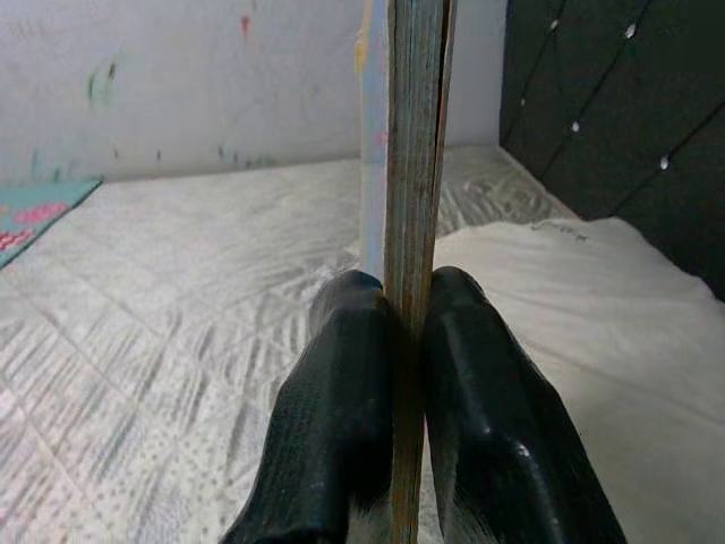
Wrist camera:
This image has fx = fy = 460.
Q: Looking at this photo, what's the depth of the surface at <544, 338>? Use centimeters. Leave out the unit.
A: 45.6
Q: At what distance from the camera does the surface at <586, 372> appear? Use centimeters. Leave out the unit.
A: 40.9
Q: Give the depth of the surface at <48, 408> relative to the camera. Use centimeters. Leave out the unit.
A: 63.4
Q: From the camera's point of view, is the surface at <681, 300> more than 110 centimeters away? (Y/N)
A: N
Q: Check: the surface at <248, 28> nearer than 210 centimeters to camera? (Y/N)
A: Y
